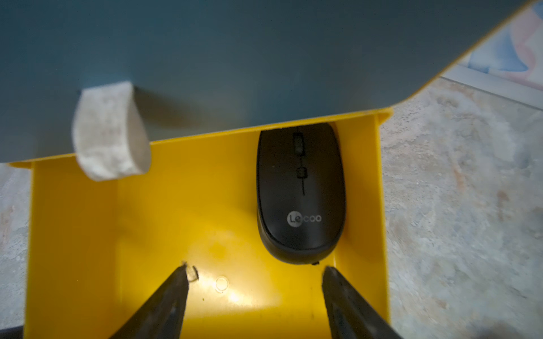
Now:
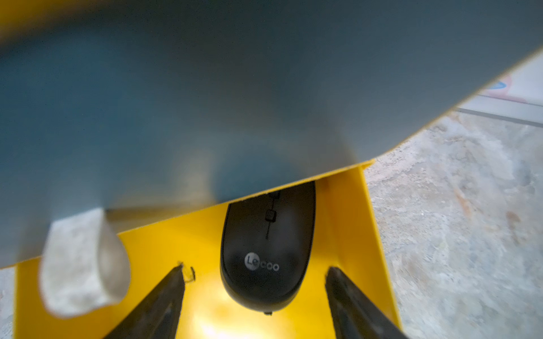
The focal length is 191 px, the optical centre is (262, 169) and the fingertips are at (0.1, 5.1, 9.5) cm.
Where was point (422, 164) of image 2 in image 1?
[427, 137]
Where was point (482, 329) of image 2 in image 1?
[451, 289]
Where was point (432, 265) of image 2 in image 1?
[417, 230]
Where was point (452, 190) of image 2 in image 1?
[451, 164]
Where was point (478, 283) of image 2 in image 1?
[456, 250]
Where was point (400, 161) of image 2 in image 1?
[405, 131]
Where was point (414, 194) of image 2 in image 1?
[413, 164]
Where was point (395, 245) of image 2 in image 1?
[385, 208]
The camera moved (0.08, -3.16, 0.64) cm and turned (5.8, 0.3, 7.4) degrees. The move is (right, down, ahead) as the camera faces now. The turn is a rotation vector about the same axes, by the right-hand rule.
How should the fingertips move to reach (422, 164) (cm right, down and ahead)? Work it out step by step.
Match in image 1: (427, 137)
Lens distortion: small
Corrected for the turn = (427, 137) rotated by (-5.8, -0.3, -7.4) degrees = (418, 136)
Parallax in y = 136 - 164 = -28 px
Pixels from centre = 136 - 169 = -33 px
Depth = (focal length × move down - pixels from centre × move ahead) / parallax = (191 × (-3.16) - (-33) × 0.64) / (-28) = (-603.56 - (-21.12)) / (-28) = -582.44 / (-28) = 20.8 cm
Right of the camera ≈ 17.6 cm
Down from the camera ≈ -0.5 cm
From the fingertips = (right, down, depth) - fingertips = (17.6, -0.5, 20.8) - (0.1, 5.1, 9.5) = (17.5, -5.6, 11.3) cm
Between the fingers? no
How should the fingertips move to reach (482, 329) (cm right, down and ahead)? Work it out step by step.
Match in image 1: (451, 289)
Lens distortion: small
Corrected for the turn = (451, 289) rotated by (-5.8, -0.3, -7.4) degrees = (477, 289)
Parallax in y = 289 - 329 = -40 px
Pixels from centre = 289 - 169 = 120 px
Depth = (focal length × move down - pixels from centre × move ahead) / parallax = (191 × (-3.16) - 120 × 0.64) / (-40) = (-603.56 - 76.8) / (-40) = -680.36 / (-40) = 17.0 cm
Right of the camera ≈ 19.7 cm
Down from the camera ≈ 13.3 cm
From the fingertips = (right, down, depth) - fingertips = (19.7, 13.3, 17.0) - (0.1, 5.1, 9.5) = (19.6, 8.2, 7.5) cm
Between the fingers? no
